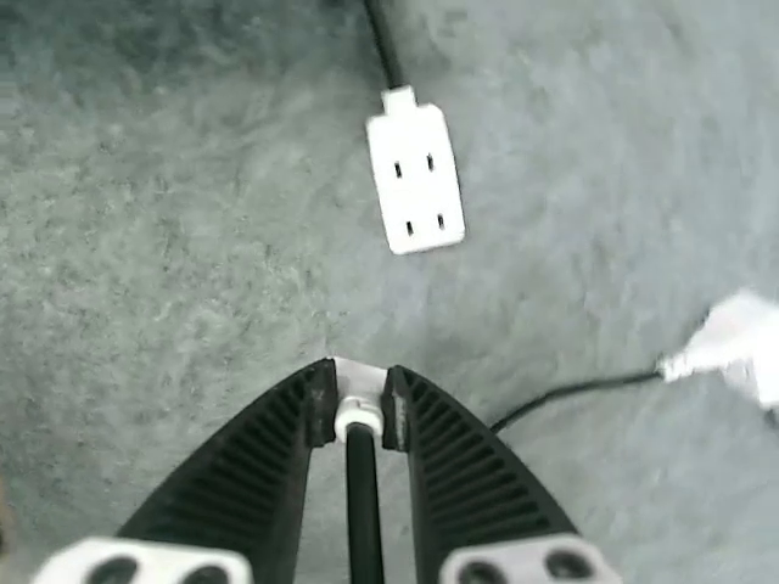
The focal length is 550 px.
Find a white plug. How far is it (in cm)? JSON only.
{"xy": [412, 157], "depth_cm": 19.7}
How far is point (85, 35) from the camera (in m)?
0.18
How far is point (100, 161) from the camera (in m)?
0.19
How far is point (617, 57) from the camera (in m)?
0.22
